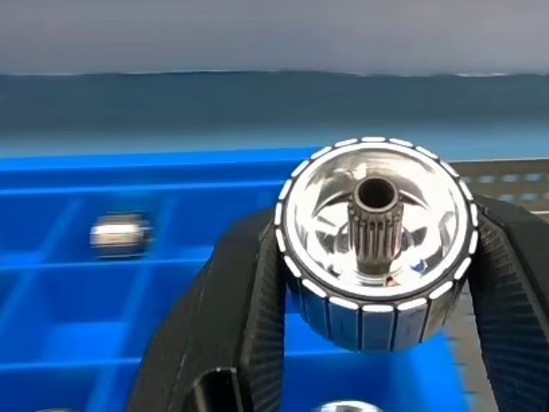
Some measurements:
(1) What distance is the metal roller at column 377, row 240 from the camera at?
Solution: 8 cm
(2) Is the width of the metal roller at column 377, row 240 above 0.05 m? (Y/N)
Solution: N
